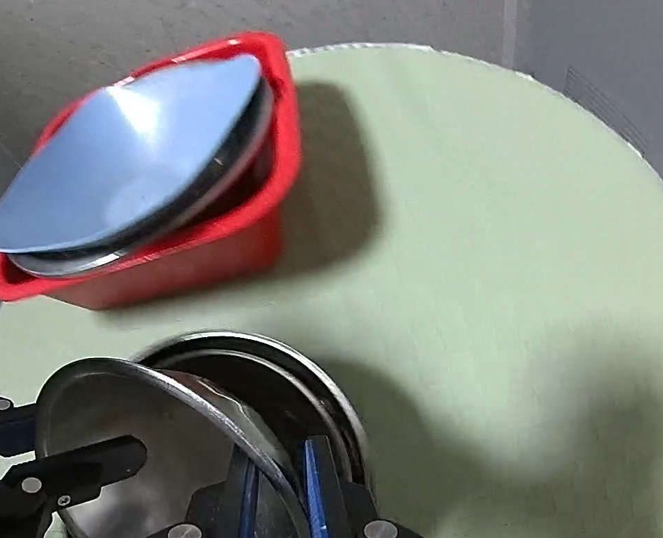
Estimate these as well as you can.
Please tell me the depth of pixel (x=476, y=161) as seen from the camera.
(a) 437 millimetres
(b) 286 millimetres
b
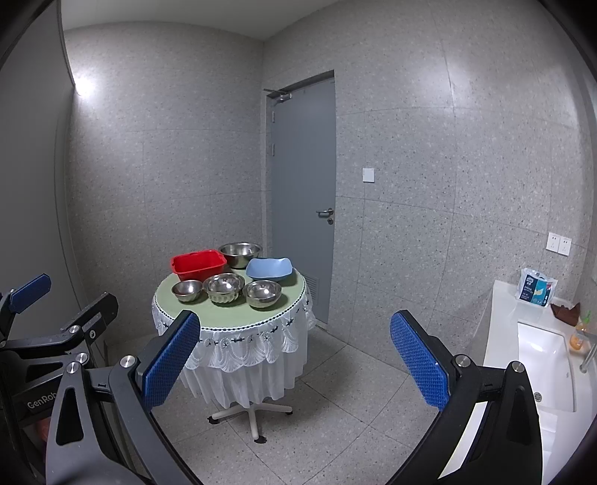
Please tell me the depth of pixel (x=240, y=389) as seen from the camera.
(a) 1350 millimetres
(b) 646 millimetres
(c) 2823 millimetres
b
